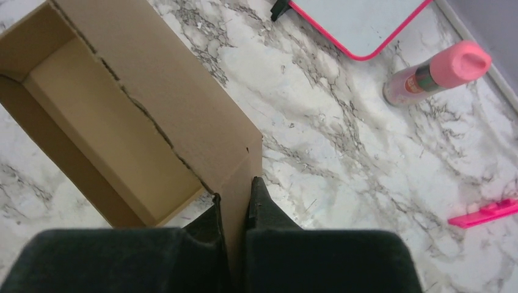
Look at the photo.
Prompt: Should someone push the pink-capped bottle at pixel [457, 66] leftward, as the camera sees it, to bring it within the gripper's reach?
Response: yes

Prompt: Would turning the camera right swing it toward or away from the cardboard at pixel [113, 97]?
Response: away from

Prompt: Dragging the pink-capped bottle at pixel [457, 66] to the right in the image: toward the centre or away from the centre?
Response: away from the centre

